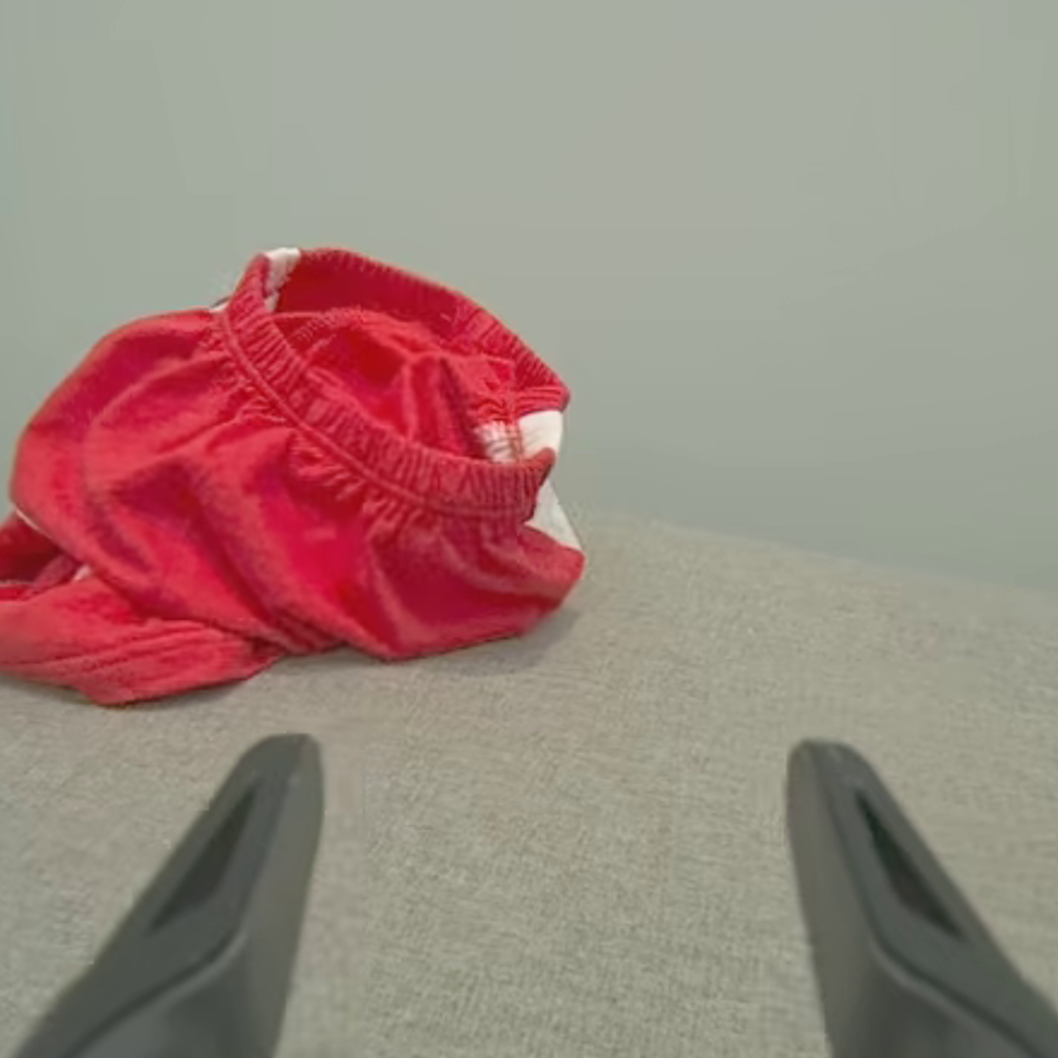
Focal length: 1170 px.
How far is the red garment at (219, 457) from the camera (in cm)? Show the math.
Actual size ≈ 12.6 cm
Opposite edges: (196, 310), (254, 671)
Apparent size = sqrt((254 - 196)^2 + (671 - 310)^2) = 366 px
Distance from the camera = focal length * actual size / apparent size = 1170 * 12.6 / 366 = 40.3 cm
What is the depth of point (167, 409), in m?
0.38
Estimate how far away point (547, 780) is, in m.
0.33
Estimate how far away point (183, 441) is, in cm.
37.1
